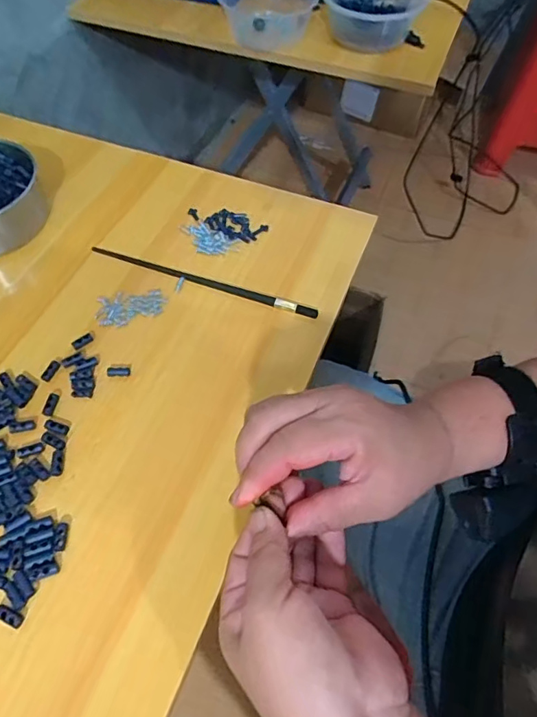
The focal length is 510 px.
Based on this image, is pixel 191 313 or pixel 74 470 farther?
pixel 191 313

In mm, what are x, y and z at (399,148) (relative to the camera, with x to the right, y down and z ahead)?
(306, -495, 1204)

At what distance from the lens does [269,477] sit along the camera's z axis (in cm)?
26.8

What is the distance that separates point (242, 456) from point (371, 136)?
1.150 metres

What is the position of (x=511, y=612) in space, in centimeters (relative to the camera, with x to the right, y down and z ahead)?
(13.1, 13.7, 28.3)

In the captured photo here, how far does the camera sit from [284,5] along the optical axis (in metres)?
0.735

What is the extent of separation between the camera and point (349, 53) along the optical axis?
2.204ft

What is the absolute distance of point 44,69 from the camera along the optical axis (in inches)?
28.69

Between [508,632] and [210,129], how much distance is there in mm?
1223

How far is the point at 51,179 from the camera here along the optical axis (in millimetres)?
550

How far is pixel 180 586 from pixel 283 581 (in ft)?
0.404

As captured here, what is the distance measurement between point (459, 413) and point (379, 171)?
100.9 cm

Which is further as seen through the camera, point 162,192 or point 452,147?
point 452,147

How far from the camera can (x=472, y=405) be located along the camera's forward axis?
0.304m

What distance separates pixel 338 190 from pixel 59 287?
0.904 m

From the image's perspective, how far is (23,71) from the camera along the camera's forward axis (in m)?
0.697

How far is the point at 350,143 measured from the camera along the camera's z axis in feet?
3.924

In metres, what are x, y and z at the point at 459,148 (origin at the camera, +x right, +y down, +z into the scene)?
(0.434, -0.481, 1.170)

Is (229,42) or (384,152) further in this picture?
(384,152)

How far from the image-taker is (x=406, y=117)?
122.4cm

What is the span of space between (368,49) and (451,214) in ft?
1.847

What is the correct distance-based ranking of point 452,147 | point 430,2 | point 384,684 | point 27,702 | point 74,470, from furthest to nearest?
1. point 452,147
2. point 430,2
3. point 74,470
4. point 27,702
5. point 384,684

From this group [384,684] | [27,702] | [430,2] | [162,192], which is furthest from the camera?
[430,2]
